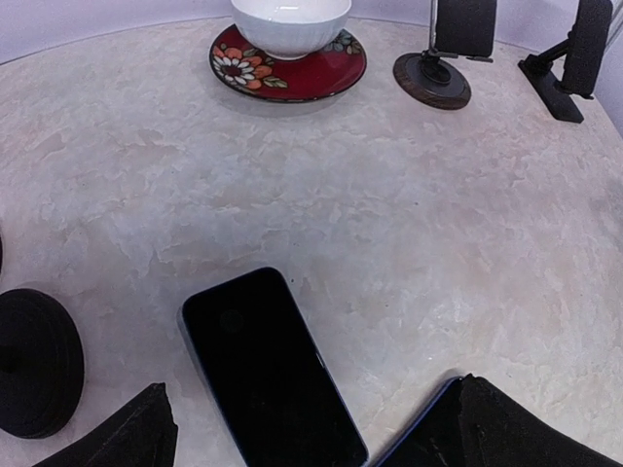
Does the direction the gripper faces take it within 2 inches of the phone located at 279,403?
No
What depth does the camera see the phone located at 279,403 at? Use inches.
Its depth is about 7.5 inches.
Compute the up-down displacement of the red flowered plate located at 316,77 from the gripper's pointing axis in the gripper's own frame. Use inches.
Around 3.4 inches up, I think.
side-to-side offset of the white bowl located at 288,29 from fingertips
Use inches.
0.8 inches to the left, more or less.
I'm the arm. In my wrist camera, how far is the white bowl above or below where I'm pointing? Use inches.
Moving 5.1 inches up aligns it.
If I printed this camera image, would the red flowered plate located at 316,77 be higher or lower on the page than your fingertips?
The red flowered plate located at 316,77 is higher in the camera image.
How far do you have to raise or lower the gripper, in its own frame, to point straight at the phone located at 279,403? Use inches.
Move the gripper 3.5 inches down.
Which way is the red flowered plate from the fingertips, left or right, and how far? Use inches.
Maybe 0.2 inches to the right.
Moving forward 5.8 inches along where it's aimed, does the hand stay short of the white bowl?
Yes
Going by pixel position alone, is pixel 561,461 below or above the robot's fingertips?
Pixel 561,461 appears below the robot's fingertips in the photo.
